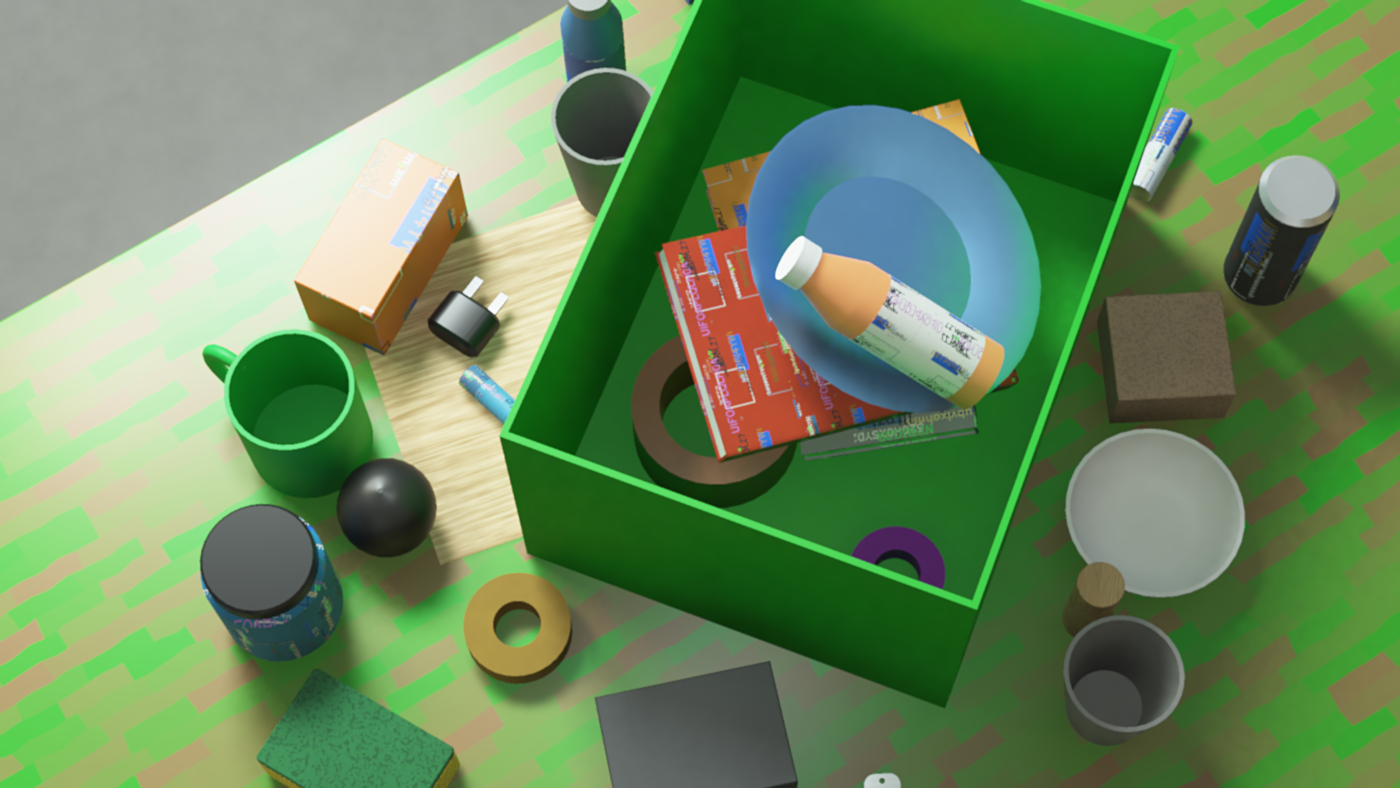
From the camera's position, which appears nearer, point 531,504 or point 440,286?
point 531,504

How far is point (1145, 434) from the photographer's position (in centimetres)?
164.3

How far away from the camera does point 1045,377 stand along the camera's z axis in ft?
5.55

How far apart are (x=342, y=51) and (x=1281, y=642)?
1474mm

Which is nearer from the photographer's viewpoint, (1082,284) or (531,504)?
(531,504)

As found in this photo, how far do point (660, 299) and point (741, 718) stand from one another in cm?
33.1

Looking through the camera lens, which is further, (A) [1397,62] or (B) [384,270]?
(A) [1397,62]

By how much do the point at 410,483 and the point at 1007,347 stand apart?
1.317 ft

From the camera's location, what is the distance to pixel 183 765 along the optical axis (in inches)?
62.81

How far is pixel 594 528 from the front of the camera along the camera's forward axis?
153.9cm

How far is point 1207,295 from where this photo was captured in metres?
1.67

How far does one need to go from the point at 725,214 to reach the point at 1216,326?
34.6 centimetres

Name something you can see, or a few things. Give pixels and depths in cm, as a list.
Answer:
- bowl (1156,511): 165.2 cm
- jar (271,582): 153.5 cm

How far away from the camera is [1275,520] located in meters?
1.65

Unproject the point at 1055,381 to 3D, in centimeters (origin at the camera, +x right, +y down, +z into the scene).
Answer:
(21.3, -0.7, 145.5)

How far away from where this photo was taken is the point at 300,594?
5.033ft

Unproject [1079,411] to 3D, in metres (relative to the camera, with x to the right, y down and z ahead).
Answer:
(0.263, 0.012, 1.684)

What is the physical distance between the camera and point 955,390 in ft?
4.91
